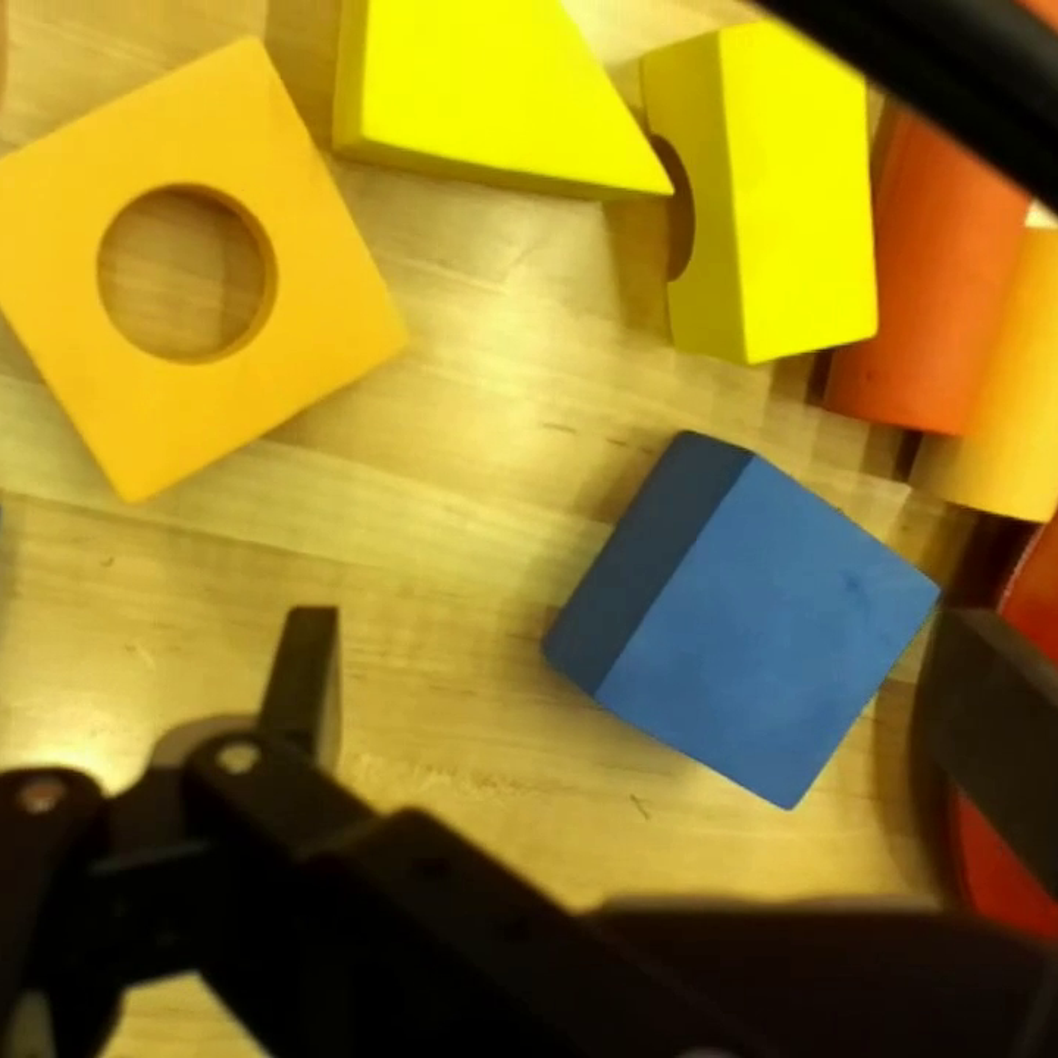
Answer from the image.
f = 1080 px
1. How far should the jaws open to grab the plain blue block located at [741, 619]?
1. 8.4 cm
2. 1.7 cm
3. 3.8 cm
1
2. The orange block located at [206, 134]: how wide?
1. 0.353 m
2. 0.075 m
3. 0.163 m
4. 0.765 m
2
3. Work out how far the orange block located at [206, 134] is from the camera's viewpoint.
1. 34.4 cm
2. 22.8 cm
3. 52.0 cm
2
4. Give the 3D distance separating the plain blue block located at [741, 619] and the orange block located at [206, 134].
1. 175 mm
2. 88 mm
1
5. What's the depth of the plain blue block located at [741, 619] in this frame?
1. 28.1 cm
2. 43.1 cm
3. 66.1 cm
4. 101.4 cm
1
